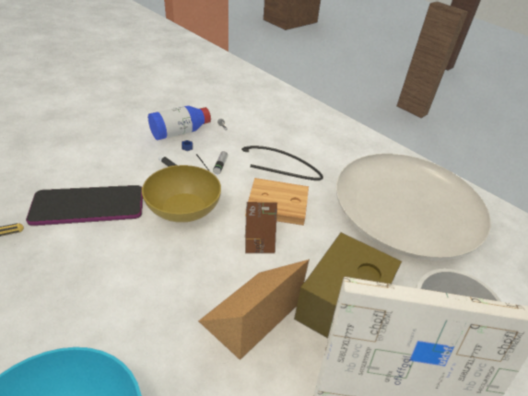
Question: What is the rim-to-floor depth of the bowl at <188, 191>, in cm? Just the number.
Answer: 3.7

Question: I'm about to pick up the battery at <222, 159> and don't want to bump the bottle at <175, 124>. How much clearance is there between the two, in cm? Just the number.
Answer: 7.9

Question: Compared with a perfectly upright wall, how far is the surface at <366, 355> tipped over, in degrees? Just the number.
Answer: 14

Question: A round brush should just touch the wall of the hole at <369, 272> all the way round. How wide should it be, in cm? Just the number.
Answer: 2.9

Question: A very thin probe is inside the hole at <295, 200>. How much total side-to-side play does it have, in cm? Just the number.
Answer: 1.7

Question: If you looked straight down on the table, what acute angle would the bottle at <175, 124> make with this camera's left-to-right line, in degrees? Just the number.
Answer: 33

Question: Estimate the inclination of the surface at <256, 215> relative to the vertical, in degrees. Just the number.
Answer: 29

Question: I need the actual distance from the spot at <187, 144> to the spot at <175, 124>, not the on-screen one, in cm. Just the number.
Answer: 3.8

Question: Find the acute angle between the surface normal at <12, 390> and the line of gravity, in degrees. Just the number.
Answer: 60

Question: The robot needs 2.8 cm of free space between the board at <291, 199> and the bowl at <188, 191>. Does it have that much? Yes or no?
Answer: yes

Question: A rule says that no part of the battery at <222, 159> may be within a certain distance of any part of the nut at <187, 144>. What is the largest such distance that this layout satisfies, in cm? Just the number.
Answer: 5.2

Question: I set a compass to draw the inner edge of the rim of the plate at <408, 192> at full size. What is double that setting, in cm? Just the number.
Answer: 24.7

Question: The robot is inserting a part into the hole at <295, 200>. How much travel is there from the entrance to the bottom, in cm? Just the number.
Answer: 0.5

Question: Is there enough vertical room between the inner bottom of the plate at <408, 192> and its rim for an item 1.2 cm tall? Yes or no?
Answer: yes

